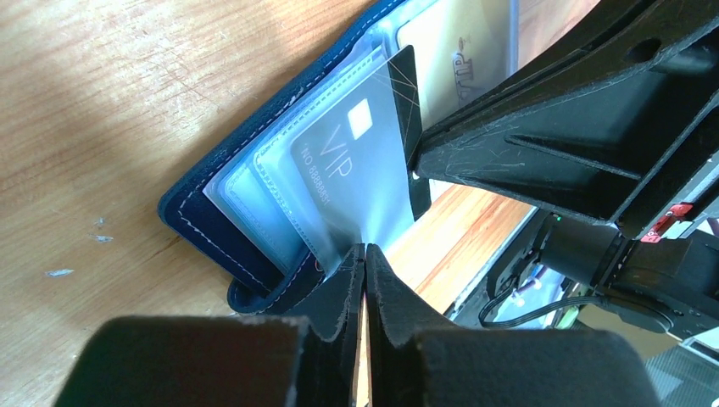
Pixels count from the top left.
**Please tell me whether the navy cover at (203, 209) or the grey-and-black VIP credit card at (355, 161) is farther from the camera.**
the grey-and-black VIP credit card

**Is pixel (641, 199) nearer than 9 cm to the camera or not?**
no

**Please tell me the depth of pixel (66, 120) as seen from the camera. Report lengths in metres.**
about 0.072 m

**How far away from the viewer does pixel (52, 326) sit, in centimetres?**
about 8.5 cm

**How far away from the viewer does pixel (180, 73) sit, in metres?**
about 0.083 m

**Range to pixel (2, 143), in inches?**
about 2.6 in

